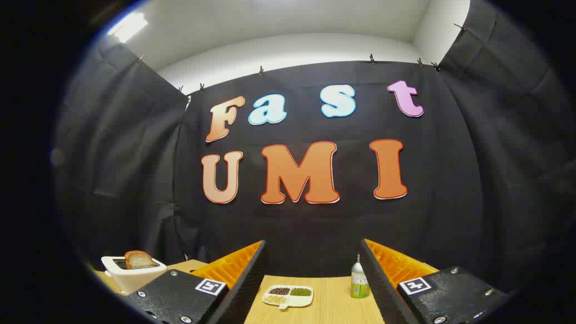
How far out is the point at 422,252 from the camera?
1.764ft

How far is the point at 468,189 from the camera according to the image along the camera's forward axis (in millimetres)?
549

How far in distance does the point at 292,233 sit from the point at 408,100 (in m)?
1.03

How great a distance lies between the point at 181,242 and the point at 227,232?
0.41 m

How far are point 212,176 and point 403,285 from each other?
1067 millimetres

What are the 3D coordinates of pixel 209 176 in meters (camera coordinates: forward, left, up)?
(1.008, 0.467, -0.090)

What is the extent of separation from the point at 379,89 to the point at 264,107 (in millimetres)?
696

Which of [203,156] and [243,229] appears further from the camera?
[203,156]

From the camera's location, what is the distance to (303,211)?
772 mm

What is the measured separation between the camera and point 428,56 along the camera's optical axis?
3.784 feet

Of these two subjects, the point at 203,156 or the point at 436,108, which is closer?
the point at 436,108

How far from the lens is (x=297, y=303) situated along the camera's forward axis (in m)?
0.36

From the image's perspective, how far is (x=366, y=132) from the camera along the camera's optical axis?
81.7cm

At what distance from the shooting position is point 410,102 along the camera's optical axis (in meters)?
0.82

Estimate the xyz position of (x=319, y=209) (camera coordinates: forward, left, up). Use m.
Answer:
(0.754, -0.131, -0.238)

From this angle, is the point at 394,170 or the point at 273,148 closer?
the point at 394,170

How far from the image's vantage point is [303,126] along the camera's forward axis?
92.4cm
